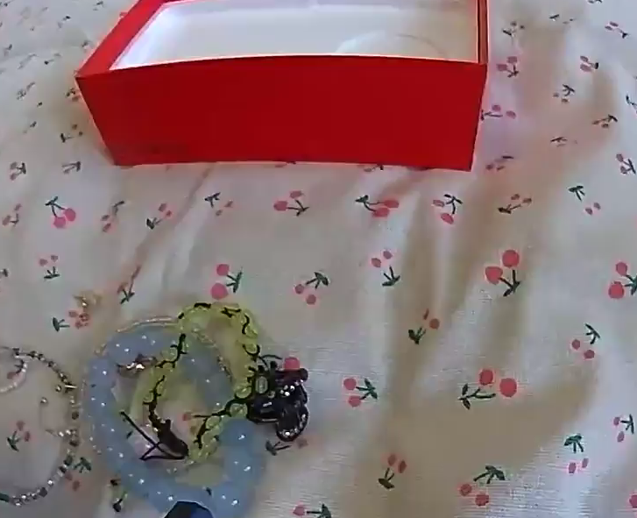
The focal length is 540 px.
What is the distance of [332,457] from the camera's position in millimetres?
165

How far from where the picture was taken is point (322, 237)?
0.210m

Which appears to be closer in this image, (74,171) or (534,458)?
(534,458)

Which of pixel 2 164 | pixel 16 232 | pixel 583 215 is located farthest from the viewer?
pixel 2 164

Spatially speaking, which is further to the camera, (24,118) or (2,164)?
(24,118)

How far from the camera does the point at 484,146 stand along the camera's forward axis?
0.237 meters

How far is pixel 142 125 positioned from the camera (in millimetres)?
236

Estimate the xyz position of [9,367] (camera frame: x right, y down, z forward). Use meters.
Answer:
(-0.136, 0.039, 0.202)

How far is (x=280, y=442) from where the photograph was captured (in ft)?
0.559

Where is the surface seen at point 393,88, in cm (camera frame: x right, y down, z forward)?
(2.6, -6.6, 20.0)

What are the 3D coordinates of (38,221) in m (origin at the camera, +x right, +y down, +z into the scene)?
(-0.139, -0.023, 0.242)

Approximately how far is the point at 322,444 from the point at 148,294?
0.095 m

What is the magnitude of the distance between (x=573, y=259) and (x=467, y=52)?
105 mm

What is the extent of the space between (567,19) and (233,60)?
0.649 ft

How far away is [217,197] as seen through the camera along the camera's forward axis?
23.2 centimetres

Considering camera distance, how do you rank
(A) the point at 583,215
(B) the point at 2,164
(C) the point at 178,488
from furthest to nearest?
1. (B) the point at 2,164
2. (A) the point at 583,215
3. (C) the point at 178,488

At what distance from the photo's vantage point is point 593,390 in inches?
6.22

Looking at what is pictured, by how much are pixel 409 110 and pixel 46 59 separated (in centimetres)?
28.7

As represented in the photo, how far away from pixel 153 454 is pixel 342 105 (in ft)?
0.483

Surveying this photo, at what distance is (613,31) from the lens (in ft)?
0.867

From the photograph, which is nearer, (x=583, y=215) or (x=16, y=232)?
(x=583, y=215)

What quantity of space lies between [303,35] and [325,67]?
61mm

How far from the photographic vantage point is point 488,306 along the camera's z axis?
0.177 metres
